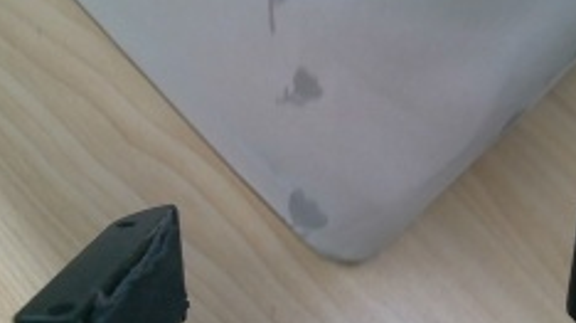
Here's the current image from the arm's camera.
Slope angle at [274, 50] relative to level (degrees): 88
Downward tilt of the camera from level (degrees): 54
